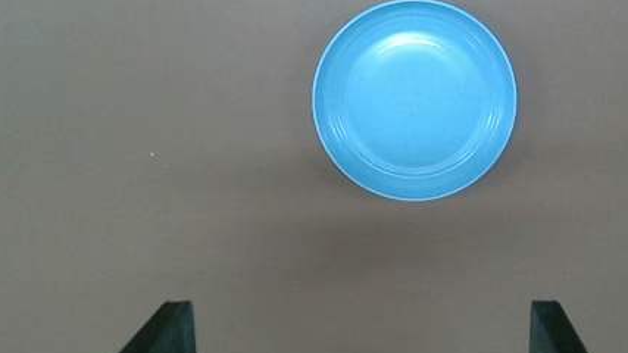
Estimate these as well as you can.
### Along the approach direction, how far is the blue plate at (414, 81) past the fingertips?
around 40.5 centimetres

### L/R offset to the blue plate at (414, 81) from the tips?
right by 2.3 centimetres

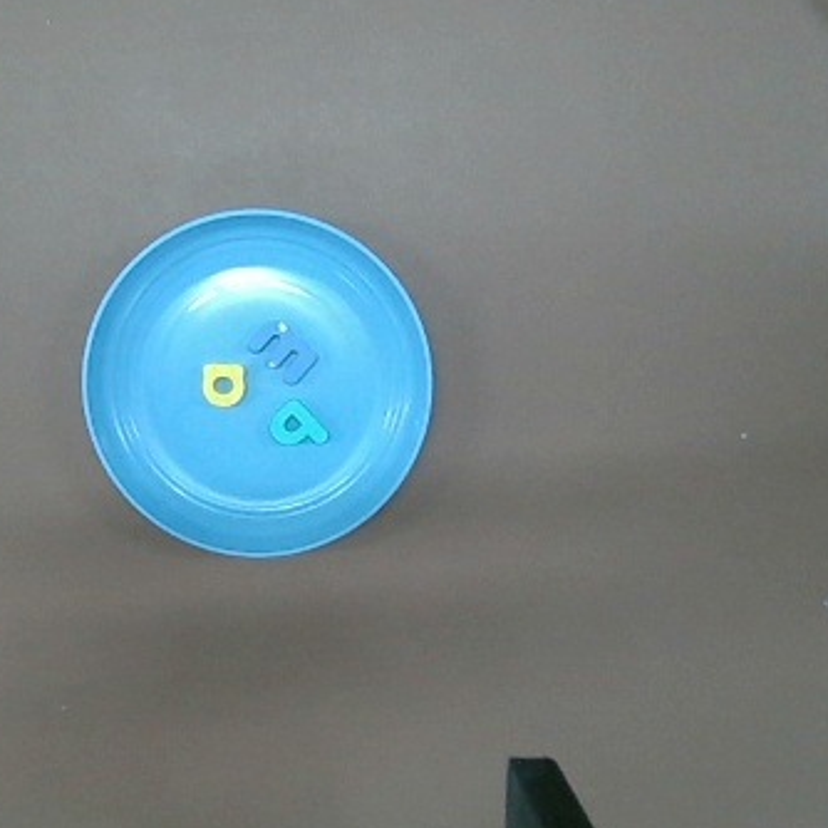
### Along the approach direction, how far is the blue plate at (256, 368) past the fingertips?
around 39.7 centimetres

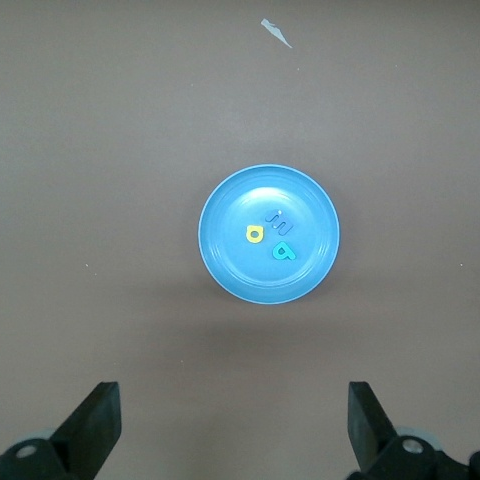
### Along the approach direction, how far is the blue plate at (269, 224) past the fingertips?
around 39.8 centimetres

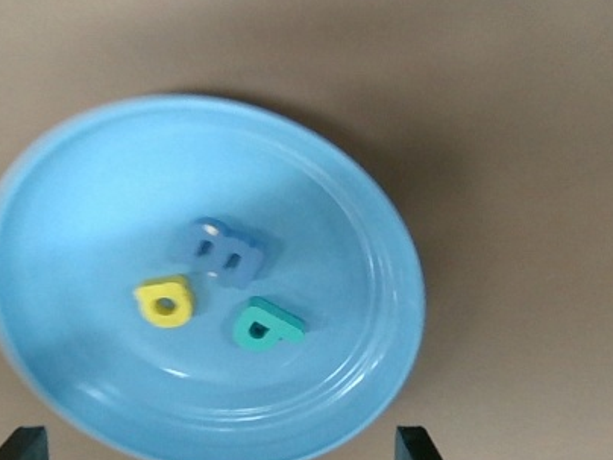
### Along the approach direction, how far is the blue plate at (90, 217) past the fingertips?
around 10.5 centimetres

